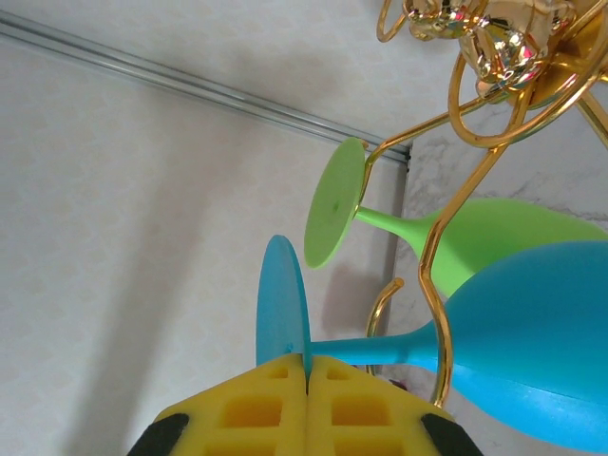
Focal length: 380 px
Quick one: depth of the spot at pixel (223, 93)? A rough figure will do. 71 cm.
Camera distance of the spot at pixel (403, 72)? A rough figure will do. 57 cm.
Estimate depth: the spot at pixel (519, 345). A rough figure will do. 12 cm.
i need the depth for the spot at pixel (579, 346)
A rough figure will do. 11 cm.
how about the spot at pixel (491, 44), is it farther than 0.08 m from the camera Yes.
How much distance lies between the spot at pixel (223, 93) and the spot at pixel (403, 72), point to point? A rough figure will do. 34 cm.
